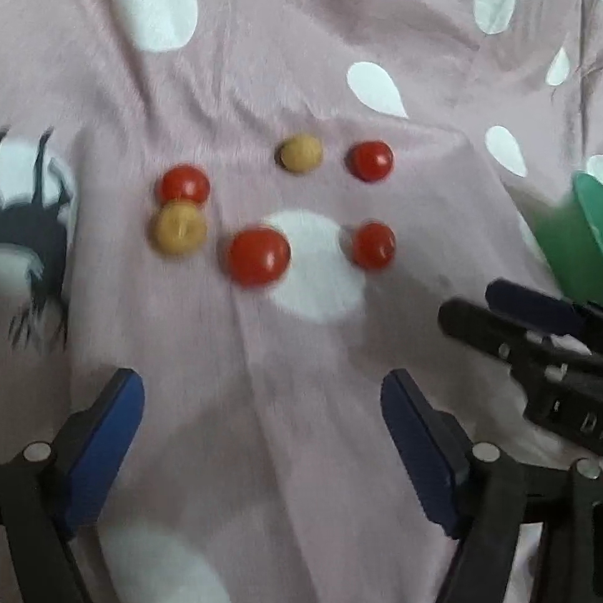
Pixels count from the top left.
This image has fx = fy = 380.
how wide the red tomato at [258, 254] is? 3.0 cm.
distance the cloth at [161, 17] and the red tomato at [258, 254] 14.8 cm.
